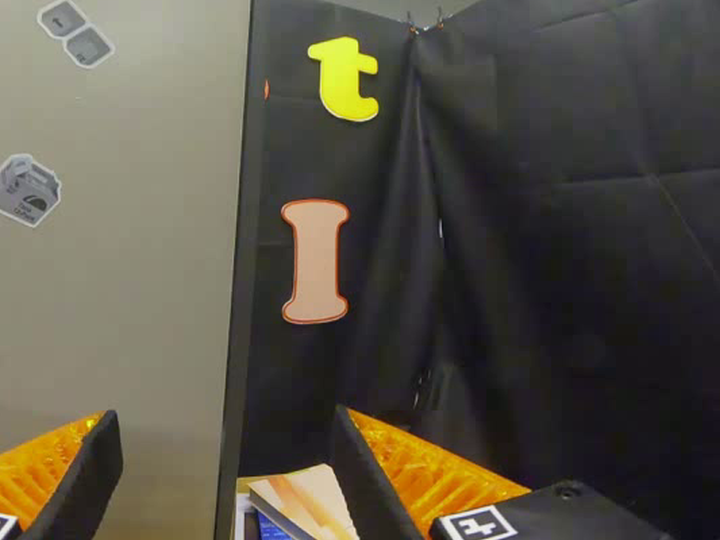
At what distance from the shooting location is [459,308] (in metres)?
1.039

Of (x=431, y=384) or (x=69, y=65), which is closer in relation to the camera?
(x=69, y=65)

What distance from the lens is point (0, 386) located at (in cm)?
21.1

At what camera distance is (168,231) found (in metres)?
0.293

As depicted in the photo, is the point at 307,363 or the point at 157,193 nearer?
the point at 157,193

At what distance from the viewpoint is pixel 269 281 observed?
94.7cm

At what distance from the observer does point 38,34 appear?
0.190 meters

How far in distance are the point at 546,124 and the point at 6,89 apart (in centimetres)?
86.7

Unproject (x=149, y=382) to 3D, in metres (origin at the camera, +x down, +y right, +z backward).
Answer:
(0.104, -0.157, -0.296)

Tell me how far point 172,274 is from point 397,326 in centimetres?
83.6

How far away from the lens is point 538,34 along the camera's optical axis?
2.458ft

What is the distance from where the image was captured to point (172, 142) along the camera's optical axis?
0.284m

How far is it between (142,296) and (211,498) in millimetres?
241

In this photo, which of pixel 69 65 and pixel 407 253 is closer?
pixel 69 65

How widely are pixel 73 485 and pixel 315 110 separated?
105.4 cm

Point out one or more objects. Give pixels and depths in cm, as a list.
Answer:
- books (303,531): 52.9 cm

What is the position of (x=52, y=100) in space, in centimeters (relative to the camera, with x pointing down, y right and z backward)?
(-12.9, -19.7, -21.1)

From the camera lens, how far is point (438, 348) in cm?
109.4
